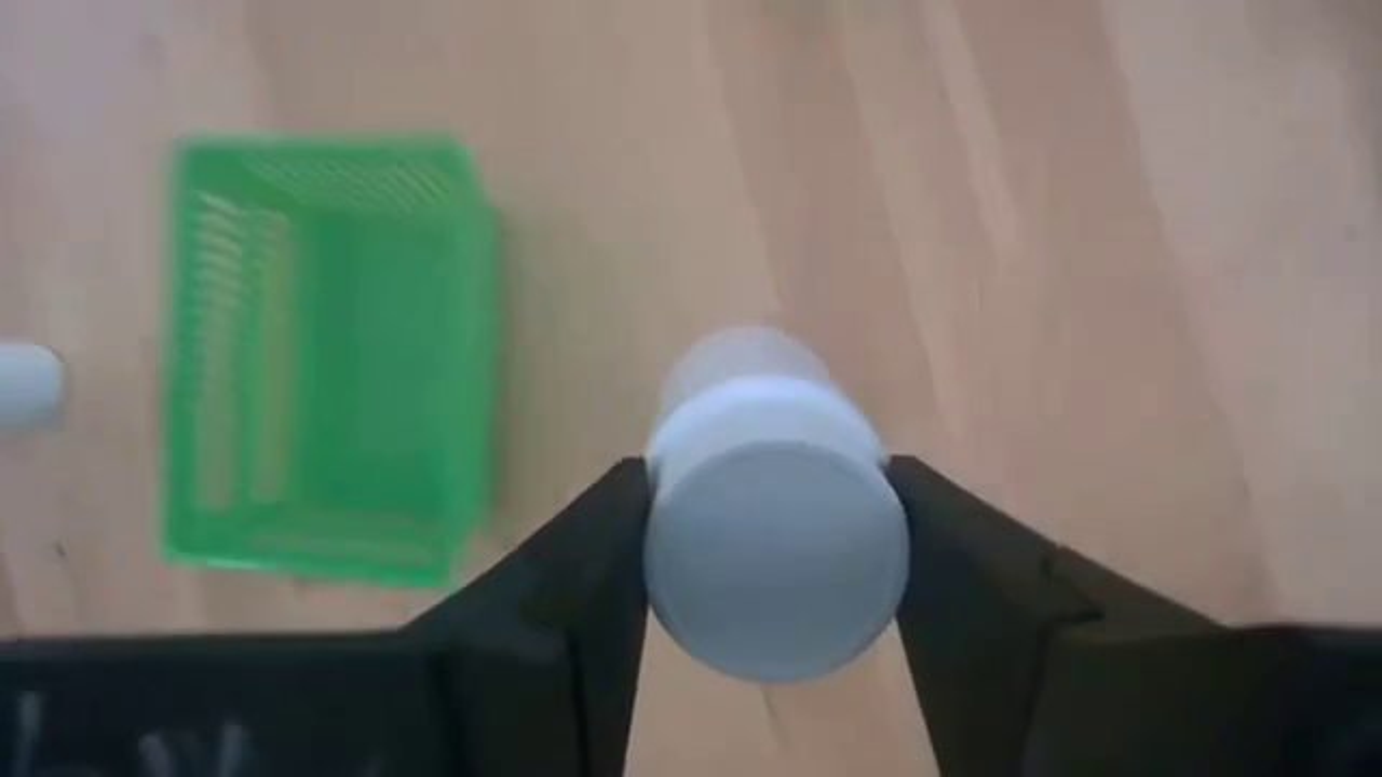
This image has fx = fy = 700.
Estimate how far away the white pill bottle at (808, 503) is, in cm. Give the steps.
Physical size: about 3.1 cm
Edges: (653, 503), (901, 503)
Apparent size = 901 - 653 = 248 px
Depth = focal length * physical size / apparent size = 700 * 3.1 / 248 = 8.8 cm
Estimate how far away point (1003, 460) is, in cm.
26.3
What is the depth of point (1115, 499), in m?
0.257
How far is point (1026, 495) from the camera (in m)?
0.262
